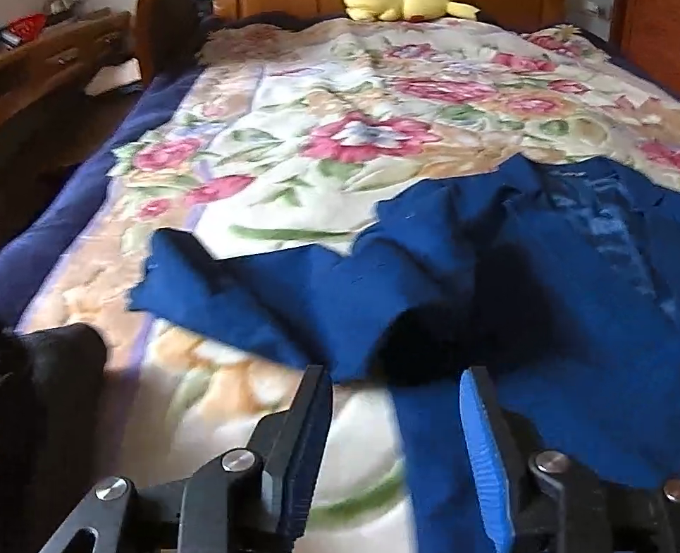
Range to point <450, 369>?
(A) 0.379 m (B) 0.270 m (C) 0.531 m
(B)
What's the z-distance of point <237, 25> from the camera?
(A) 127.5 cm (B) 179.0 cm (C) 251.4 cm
(A)
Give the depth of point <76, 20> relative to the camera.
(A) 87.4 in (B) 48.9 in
(B)
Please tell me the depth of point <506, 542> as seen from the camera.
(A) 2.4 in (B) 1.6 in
(A)
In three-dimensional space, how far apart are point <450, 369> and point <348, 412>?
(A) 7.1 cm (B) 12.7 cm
(A)
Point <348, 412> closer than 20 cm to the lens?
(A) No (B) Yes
(A)
